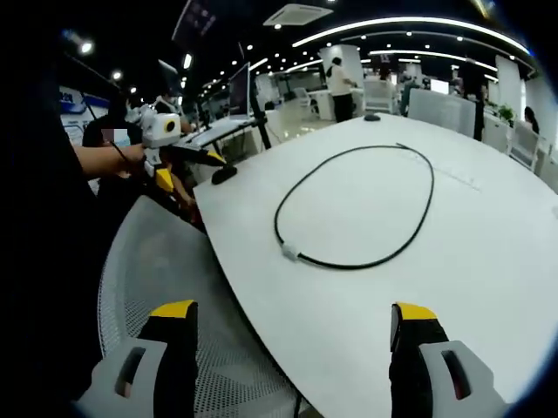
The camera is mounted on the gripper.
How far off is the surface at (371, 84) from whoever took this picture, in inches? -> 81.3
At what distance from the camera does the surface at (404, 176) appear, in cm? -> 39.8
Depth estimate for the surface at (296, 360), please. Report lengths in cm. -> 17.0
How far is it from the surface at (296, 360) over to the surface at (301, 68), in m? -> 6.884
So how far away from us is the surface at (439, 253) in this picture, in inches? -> 8.6
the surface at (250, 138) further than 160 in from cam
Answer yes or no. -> No
